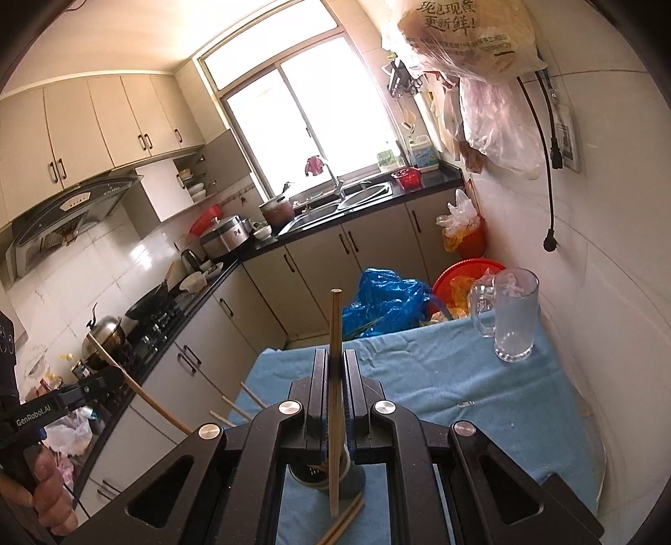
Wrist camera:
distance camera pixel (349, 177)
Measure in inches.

70.6 inches

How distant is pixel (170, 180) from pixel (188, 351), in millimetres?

1184 millimetres

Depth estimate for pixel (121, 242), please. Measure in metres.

1.264 metres

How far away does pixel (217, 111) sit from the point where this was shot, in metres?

1.530 metres

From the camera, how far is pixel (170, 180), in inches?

55.7 inches

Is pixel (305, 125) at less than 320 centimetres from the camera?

yes

